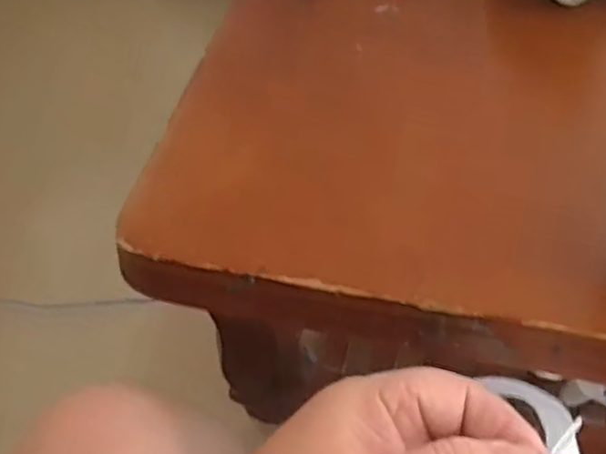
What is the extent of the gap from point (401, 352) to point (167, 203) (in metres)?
0.194

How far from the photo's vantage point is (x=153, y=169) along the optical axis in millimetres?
502

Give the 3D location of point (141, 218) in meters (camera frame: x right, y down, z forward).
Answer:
(-0.110, -0.006, 0.483)

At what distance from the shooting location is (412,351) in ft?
1.484

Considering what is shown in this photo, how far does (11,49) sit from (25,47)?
0.076 ft

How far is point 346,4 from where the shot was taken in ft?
1.889

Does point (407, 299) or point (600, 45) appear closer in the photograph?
point (407, 299)

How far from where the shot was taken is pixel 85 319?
1.018 metres

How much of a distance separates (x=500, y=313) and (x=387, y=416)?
214mm

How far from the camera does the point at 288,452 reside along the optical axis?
20.5 centimetres

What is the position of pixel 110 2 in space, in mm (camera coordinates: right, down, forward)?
(-374, -443, 1370)

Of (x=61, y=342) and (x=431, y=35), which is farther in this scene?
(x=61, y=342)

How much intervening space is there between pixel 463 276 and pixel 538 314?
5.4cm

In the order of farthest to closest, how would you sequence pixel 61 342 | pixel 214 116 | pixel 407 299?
pixel 61 342, pixel 214 116, pixel 407 299

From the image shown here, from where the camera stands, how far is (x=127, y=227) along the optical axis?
47.9 centimetres

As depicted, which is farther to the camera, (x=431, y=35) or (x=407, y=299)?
(x=431, y=35)

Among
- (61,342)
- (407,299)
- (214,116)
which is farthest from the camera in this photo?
(61,342)

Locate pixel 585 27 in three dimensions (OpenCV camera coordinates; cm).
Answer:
(24.5, -17.4, 56.1)

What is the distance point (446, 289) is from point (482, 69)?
0.747ft

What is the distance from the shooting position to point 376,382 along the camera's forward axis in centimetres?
22.6

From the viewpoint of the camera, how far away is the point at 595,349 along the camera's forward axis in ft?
1.328

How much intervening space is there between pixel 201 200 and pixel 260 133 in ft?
0.235

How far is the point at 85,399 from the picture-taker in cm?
45.9
